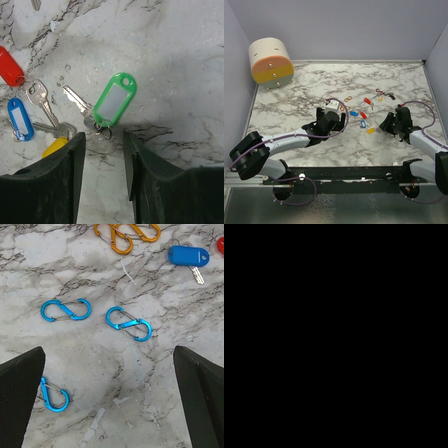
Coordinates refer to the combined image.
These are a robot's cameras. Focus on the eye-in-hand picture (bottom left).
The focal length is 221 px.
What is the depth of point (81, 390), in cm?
22.2
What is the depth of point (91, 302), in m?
0.236
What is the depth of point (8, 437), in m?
0.099
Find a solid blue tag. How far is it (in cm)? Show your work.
Pixel: (188, 256)
Edges: (167, 254), (209, 258)
Size in the image = √((209 - 167)² + (258 - 254)²) = 42 px
Actual size ≈ 4.9 cm
Distance = focal length · actual size / size in the image = 221 · 4.9 / 42 = 25.8 cm
